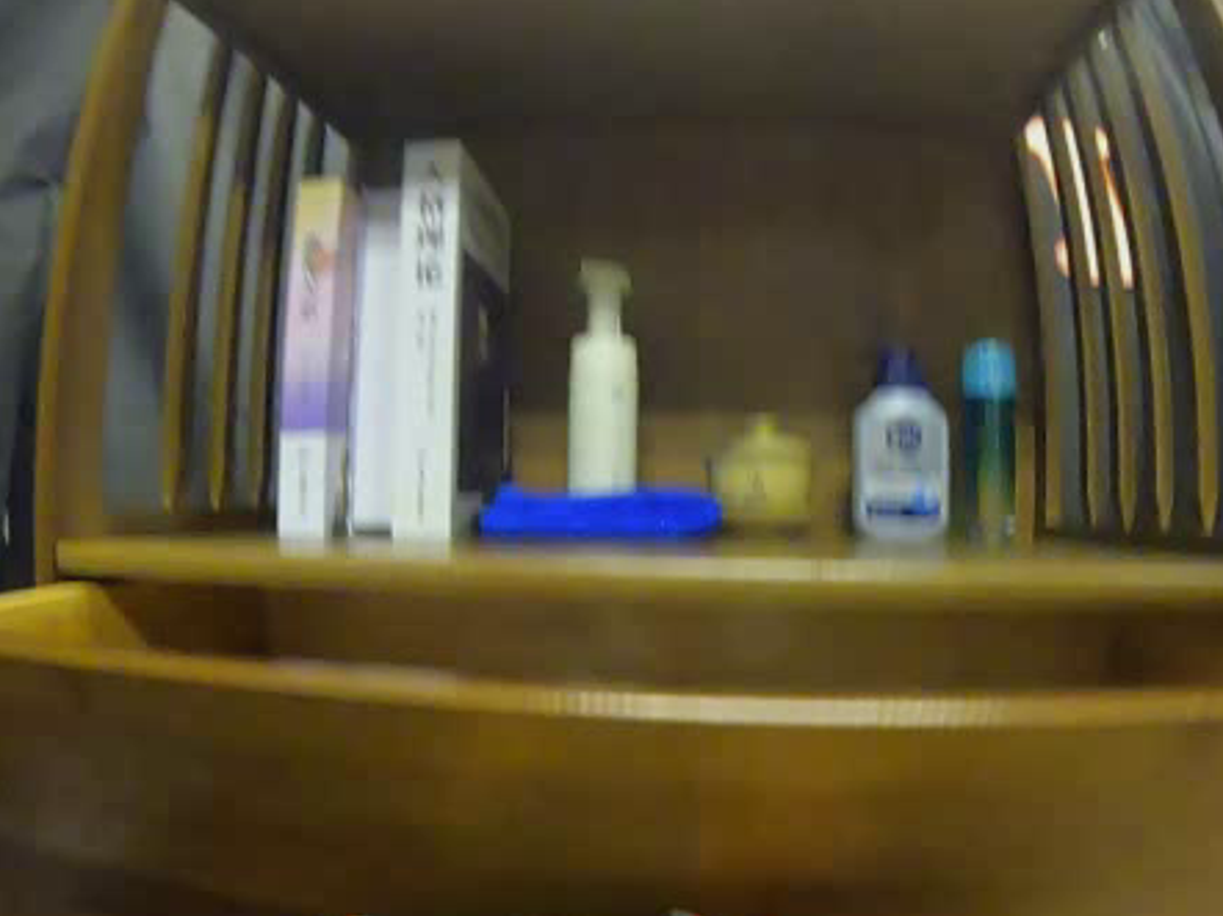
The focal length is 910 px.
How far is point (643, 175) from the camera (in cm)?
64.6
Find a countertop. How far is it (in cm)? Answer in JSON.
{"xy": [967, 571], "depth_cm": 31.3}
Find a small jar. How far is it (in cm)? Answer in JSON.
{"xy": [765, 474], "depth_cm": 55.6}
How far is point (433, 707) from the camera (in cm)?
16.3
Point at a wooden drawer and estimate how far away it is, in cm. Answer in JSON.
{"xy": [690, 839], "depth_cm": 15.8}
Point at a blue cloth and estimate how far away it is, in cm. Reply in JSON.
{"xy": [599, 516], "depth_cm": 50.7}
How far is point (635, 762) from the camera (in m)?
0.157
